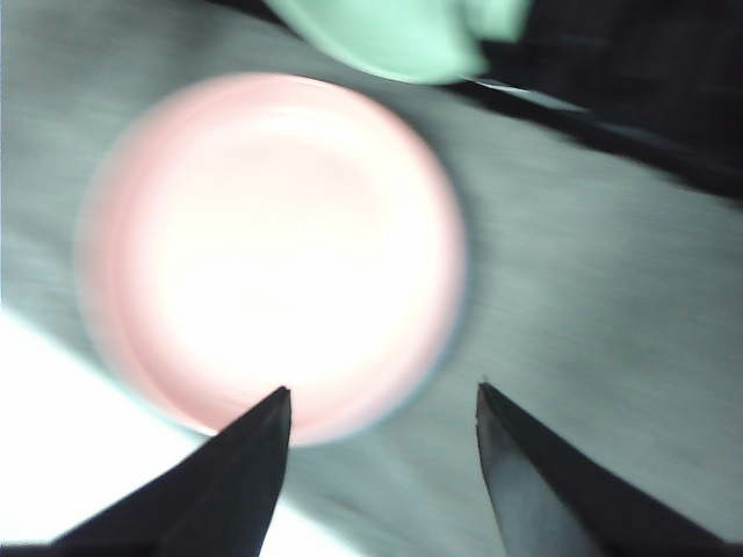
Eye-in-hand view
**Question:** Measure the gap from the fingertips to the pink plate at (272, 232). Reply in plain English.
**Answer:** Straight-line range from the fingertips to the pink plate at (272, 232): 20.9cm.

